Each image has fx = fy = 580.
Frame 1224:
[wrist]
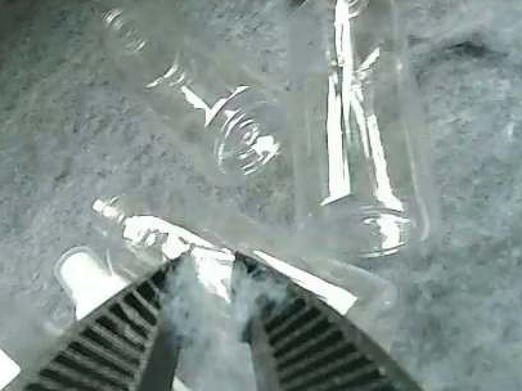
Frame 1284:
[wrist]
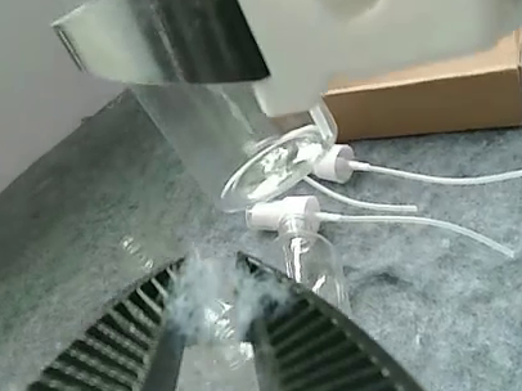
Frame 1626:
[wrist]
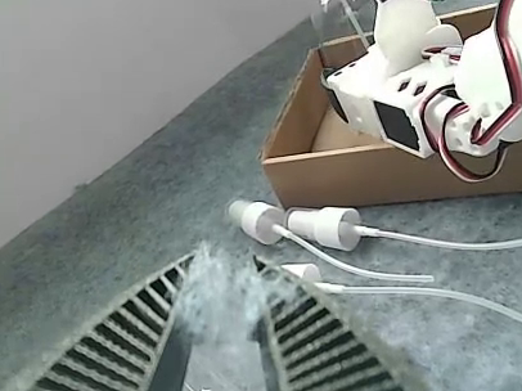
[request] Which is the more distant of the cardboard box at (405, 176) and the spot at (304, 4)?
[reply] the spot at (304, 4)
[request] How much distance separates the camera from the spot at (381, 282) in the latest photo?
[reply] 297 mm
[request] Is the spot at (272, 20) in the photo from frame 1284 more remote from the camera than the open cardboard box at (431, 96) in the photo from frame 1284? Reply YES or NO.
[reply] NO
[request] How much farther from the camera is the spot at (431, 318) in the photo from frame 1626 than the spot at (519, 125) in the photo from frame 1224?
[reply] 76 mm
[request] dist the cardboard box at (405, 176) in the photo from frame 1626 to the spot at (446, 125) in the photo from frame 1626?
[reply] 58 mm
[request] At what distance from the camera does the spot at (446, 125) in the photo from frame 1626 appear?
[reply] 273 mm
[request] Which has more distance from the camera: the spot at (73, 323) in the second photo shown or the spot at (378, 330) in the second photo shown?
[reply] the spot at (73, 323) in the second photo shown
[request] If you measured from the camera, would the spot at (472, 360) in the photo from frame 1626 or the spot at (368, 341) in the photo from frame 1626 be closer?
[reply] the spot at (368, 341) in the photo from frame 1626
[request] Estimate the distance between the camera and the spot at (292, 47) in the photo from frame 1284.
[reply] 91 mm
